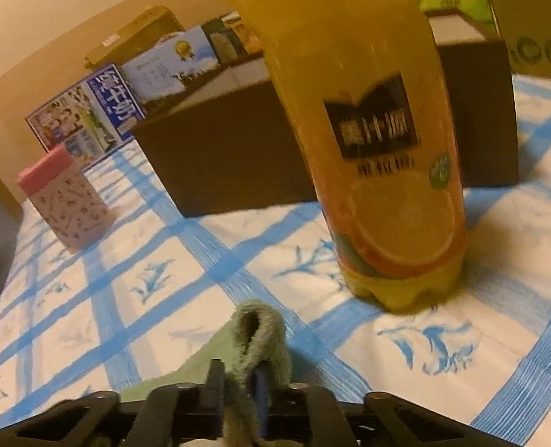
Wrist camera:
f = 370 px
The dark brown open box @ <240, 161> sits 33.1 cm from the camera.
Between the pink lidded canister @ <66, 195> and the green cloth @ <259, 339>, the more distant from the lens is the pink lidded canister.
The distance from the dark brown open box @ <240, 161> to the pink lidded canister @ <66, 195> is 26.3 cm.
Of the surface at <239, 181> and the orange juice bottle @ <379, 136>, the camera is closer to the orange juice bottle @ <379, 136>.
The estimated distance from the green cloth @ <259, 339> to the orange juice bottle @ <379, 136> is 9.7 cm.
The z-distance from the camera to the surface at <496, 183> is 26.0 cm.
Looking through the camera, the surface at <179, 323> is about 26.5 cm away.
